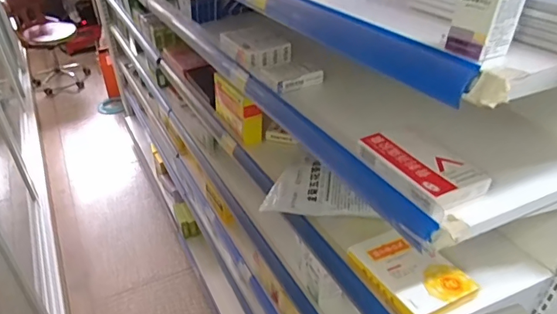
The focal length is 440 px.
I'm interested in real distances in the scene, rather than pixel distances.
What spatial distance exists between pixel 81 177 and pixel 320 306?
2.200 m

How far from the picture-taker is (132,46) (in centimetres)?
216.7

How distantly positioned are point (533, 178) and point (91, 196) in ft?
7.388

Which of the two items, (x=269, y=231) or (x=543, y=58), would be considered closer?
(x=543, y=58)

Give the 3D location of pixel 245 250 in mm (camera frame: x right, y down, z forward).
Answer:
(-98, 271, 1251)

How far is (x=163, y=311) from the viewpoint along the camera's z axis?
1735 mm

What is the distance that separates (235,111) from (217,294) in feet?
2.829

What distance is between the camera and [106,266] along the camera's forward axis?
6.439ft

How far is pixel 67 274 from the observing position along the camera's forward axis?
1921 mm

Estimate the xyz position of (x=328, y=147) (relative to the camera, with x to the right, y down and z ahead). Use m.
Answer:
(0.069, -0.013, 0.657)

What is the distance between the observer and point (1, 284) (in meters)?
1.259

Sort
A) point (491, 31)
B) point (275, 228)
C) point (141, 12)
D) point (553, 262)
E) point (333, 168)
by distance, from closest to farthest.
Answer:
point (491, 31)
point (333, 168)
point (553, 262)
point (275, 228)
point (141, 12)

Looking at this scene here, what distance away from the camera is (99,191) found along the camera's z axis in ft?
8.090

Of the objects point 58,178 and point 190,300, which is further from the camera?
point 58,178

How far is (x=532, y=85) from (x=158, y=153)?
6.425 ft

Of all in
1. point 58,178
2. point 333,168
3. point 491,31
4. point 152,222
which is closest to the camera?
point 491,31

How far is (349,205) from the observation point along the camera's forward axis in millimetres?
778

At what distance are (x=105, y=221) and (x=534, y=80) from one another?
217.2 cm

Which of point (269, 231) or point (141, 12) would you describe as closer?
point (269, 231)

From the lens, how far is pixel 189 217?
6.149ft

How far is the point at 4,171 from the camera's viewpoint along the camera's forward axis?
2.444m

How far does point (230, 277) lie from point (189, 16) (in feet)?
2.903

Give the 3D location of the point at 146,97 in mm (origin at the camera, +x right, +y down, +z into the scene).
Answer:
(-645, -289, 2089)
